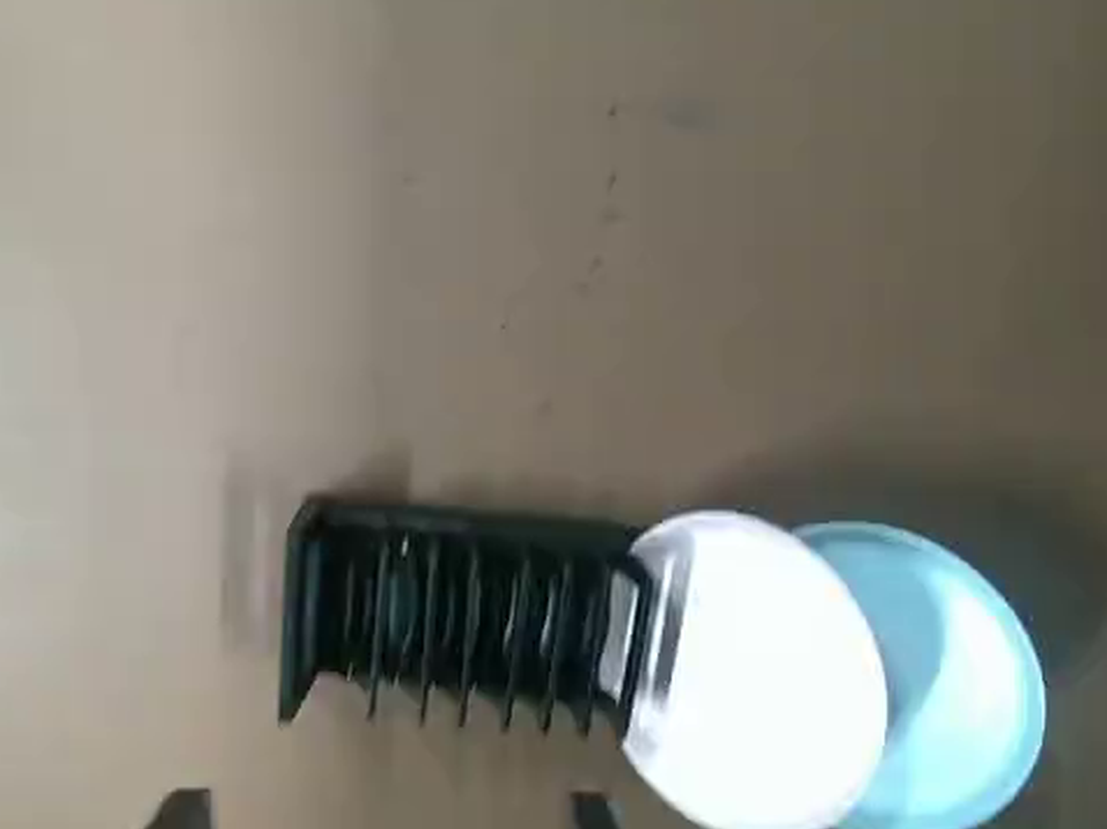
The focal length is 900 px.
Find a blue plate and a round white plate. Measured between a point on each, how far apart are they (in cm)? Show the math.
Blue plate: at (966, 695), depth ≈ 49.2 cm
Round white plate: at (760, 700), depth ≈ 53.2 cm
Difference across the image ≈ 10.1 cm
Depth difference = 53.2 − 49.2 = 4.0 cm
Total distance = √(difference across the image² + depth difference²) = √(10.1² + 4.0²) = 10.9 cm
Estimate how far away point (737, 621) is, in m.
0.535
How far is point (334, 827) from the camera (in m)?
0.630
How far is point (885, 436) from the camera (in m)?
0.549
